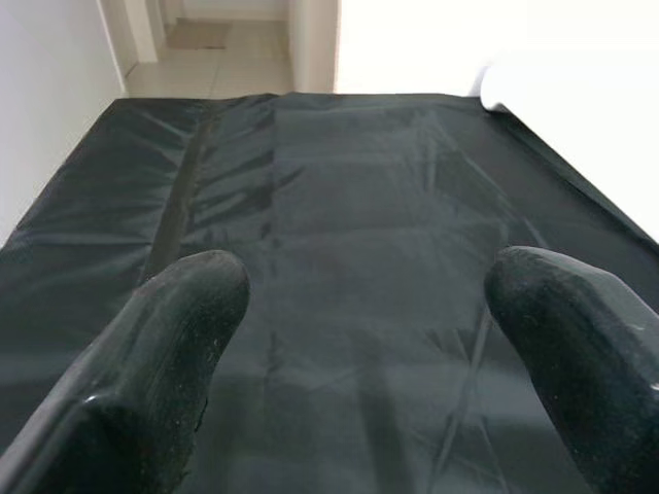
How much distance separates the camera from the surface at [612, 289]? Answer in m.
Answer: Roughly 0.070 m.
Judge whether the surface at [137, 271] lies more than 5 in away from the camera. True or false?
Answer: True.
